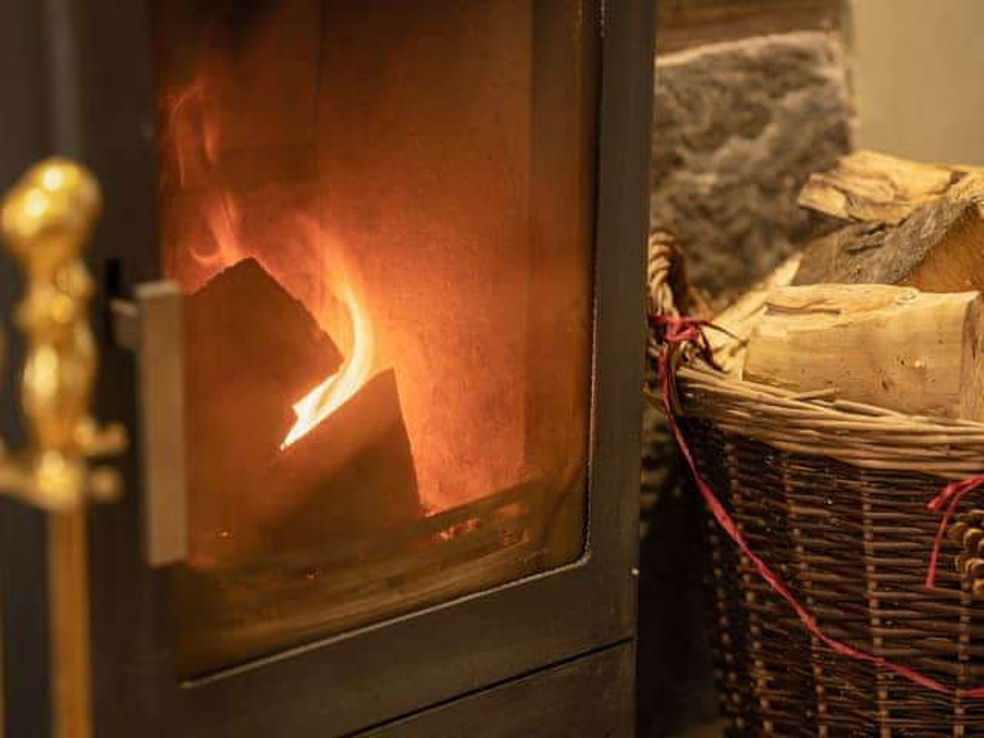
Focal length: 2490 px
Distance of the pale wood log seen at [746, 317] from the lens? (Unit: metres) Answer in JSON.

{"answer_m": 1.90}

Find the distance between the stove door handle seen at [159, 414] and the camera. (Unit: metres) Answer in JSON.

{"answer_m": 1.34}

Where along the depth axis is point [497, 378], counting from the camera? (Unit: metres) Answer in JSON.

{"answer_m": 1.65}

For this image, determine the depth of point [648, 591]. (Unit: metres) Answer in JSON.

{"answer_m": 2.08}

